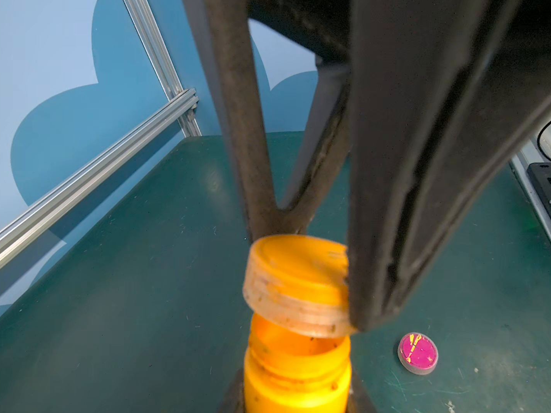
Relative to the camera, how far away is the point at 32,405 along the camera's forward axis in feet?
0.911

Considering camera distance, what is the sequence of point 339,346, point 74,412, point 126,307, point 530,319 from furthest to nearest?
point 126,307 > point 74,412 > point 530,319 > point 339,346

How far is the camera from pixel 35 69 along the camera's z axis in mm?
443

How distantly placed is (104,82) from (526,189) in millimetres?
732

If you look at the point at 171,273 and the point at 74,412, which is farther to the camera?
the point at 171,273

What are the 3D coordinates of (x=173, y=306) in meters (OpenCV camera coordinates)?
(-0.128, 0.120, 0.330)

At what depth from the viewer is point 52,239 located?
0.452 metres

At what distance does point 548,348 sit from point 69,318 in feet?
1.775

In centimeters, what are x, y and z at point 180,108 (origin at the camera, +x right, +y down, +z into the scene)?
(-22.4, -21.4, 64.8)

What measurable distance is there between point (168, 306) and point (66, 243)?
10.70 inches

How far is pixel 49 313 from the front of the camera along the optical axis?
36.8 cm

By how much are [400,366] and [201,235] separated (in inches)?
12.35

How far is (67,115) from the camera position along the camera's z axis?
1.584ft

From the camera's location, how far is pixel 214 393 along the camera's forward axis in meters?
0.245

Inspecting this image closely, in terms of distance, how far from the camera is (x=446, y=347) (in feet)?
0.748

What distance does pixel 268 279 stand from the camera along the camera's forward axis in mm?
61

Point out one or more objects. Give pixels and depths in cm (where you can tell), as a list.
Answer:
- pink lid (417, 353): 22.2 cm
- jar (297, 390)

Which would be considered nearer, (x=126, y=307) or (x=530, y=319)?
(x=530, y=319)
